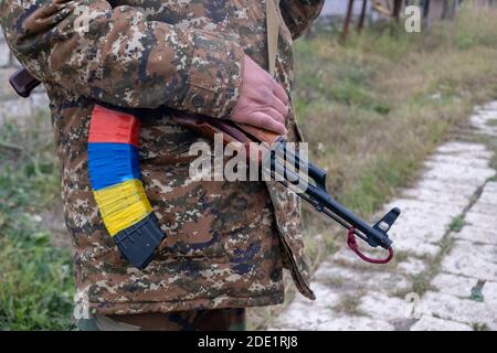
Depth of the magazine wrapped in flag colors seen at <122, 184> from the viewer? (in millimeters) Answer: 1498 millimeters
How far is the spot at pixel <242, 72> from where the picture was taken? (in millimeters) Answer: 1470 millimeters
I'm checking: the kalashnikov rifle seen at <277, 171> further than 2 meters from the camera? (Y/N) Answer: N
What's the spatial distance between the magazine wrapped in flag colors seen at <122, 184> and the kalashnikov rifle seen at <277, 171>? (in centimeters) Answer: 22.2 centimeters
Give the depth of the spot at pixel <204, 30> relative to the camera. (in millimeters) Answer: 1491 millimeters
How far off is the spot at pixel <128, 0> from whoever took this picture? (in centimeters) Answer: 147.6 centimeters
